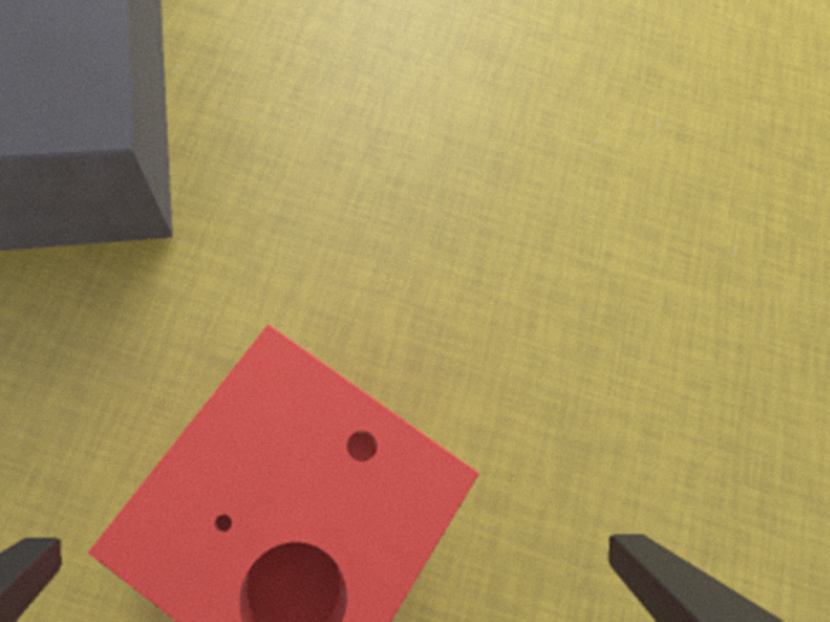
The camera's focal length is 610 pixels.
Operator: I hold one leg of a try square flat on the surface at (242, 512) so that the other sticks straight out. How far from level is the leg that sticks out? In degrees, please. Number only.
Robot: 90
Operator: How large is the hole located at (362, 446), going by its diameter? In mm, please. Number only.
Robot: 8
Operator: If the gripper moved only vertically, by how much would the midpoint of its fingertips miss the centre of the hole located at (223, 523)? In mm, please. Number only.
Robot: 26
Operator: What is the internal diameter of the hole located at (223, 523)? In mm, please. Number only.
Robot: 4
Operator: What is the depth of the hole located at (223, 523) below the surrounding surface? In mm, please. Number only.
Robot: 4
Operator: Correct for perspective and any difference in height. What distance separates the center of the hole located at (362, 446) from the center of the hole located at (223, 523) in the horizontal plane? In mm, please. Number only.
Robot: 36
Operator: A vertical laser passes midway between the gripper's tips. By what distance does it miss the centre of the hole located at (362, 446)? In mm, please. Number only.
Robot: 23
